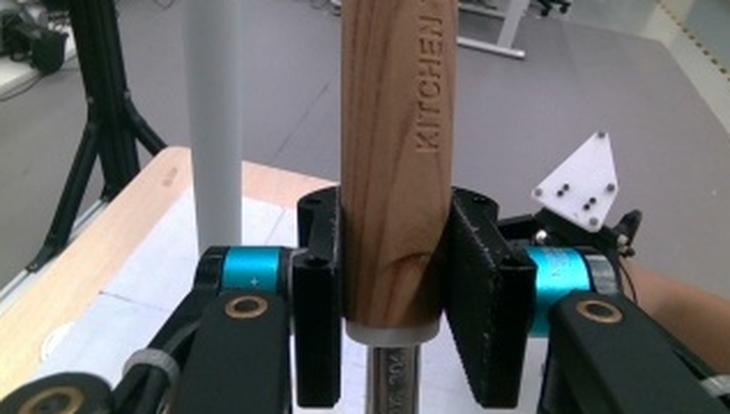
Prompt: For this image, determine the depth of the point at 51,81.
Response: Roughly 77.1 inches.

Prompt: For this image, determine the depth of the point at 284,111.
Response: Roughly 79.0 inches.

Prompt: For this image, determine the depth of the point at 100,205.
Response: Roughly 56.9 inches.

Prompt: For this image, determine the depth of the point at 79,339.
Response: Roughly 17.5 inches.

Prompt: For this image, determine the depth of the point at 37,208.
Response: Roughly 55.5 inches.

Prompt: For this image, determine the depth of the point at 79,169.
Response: Roughly 48.9 inches.

